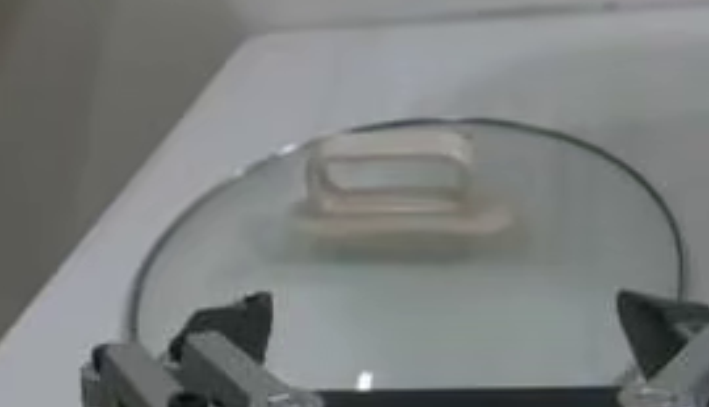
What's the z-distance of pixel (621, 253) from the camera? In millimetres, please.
428
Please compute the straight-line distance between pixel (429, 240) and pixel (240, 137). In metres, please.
0.200
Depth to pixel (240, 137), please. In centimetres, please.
60.2
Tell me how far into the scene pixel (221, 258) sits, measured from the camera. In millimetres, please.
479
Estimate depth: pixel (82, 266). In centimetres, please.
50.0
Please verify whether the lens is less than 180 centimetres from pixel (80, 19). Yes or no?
yes
